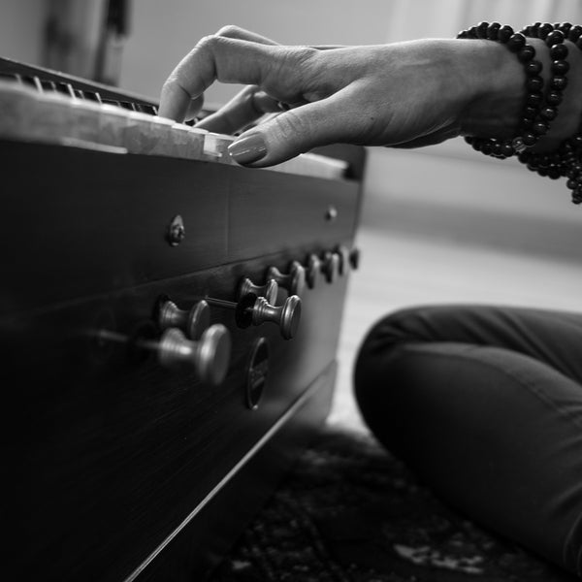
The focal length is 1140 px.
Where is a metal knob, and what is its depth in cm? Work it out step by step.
Location: (180, 349)
Opposite edges: (95, 336), (229, 357)
Apparent size = √((229 - 95)² + (357 - 336)²) = 136 px
Physical size ≈ 5.0 cm
Distance = focal length · physical size / apparent size = 1140 · 5.0 / 136 = 41.9 cm
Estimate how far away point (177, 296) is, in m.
0.46
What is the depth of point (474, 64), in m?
0.54
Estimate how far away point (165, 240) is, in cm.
44.4
